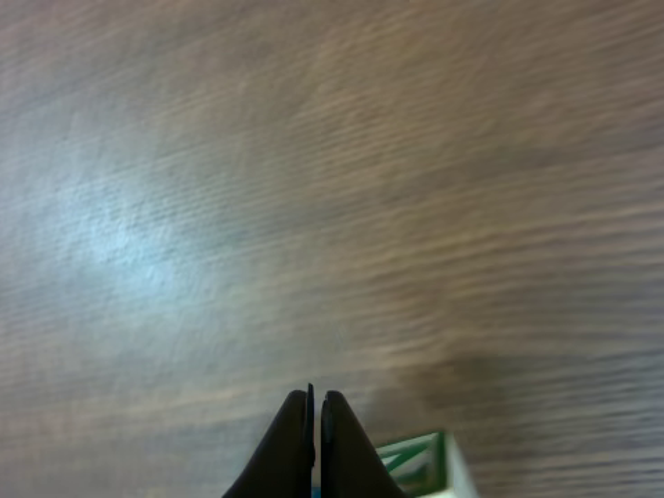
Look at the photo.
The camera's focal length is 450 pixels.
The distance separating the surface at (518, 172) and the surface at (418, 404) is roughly 7 cm.
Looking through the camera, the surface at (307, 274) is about 13 cm away.
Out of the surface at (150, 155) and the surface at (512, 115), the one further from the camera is the surface at (150, 155).
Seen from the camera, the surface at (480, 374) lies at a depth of 12 cm.
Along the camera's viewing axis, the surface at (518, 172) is 11 cm out.
